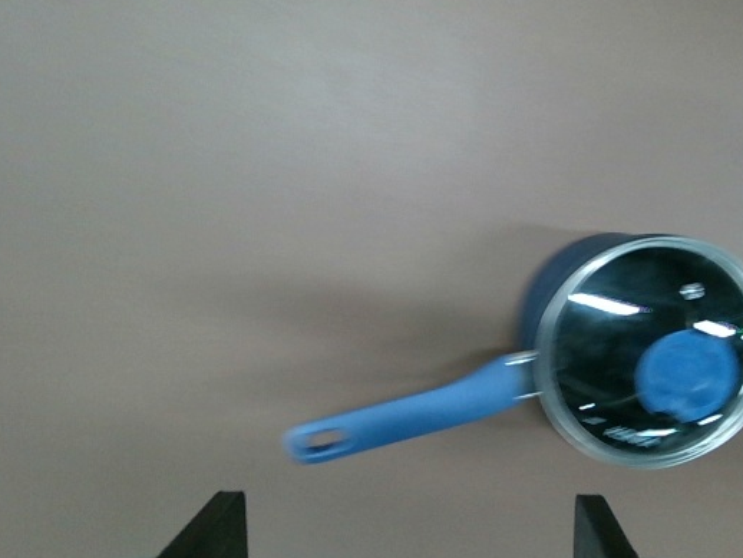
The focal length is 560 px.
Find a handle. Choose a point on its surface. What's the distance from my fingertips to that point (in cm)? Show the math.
Where the fingertips would meet: at (412, 504), depth ≈ 16.4 cm
Handle: at (495, 388), depth ≈ 39.4 cm
Forward = object depth − fingertip depth = 39.4 − 16.4 = 23.0 cm
Right of the fingertips ≈ 4.4 cm
Down from the fingertips ≈ 0.4 cm
Total distance = √(forward² + right² + down²) = √(23.0² + 4.4² + 0.4²) = 23.4 cm
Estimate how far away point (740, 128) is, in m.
0.460
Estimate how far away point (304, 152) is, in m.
0.426
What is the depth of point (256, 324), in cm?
44.9
